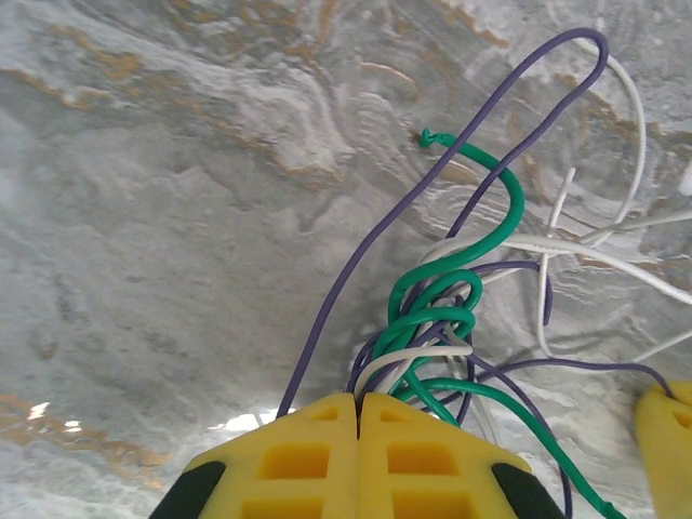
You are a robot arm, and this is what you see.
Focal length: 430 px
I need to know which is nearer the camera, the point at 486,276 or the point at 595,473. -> The point at 486,276
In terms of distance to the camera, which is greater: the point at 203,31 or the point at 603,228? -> The point at 603,228
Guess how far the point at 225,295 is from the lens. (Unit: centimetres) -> 10.1 centimeters
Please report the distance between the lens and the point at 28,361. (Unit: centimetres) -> 9.2 centimeters
